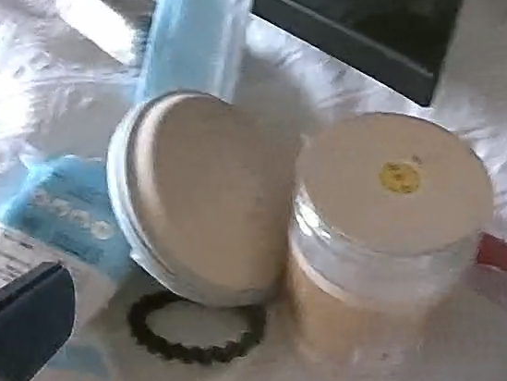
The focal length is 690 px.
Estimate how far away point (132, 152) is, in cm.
28.0
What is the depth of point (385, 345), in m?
0.26
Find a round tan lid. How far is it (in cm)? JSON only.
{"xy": [395, 184], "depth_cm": 25.4}
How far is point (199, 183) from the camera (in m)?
0.28
